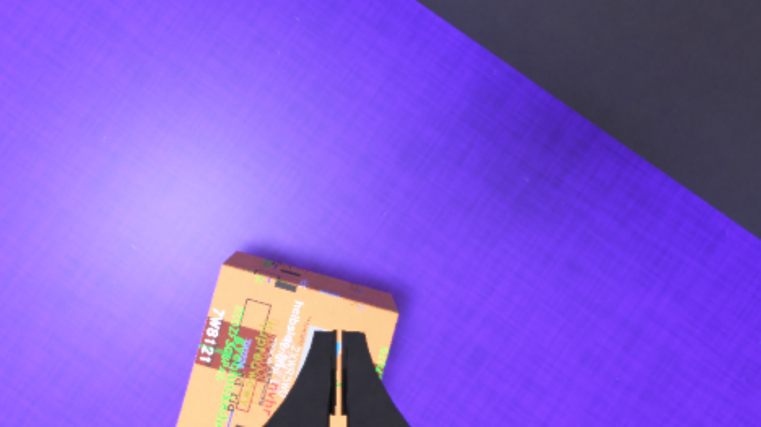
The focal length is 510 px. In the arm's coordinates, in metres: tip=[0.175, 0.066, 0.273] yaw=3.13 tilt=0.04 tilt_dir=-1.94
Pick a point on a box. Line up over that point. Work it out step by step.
Box: at (272, 345)
Where the gripper would land: (336, 224)
Offset right in the image ~ -0.045 m
Offset up in the image ~ -0.080 m
Image right, in the arm's axes = (cos(yaw), sin(yaw)) = (cos(3.13), sin(3.13)) = (-1.000, 0.012)
Image up, in the arm's axes = (-sin(yaw), cos(yaw)) = (-0.012, -1.000)
Move = offset right * image right + offset up * image up = -0.045 * (-1.000, 0.012) + (-0.080) * (-0.012, -1.000) = (0.046, 0.079) m
Goal = tip + move = (0.175, 0.066) + (0.046, 0.079) = (0.221, 0.145) m
Distance to move = sqrt(0.046**2 + 0.079**2) = 0.091 m
Lined up before moving (within 0.02 m)? 0.091 >= 0.02, so no
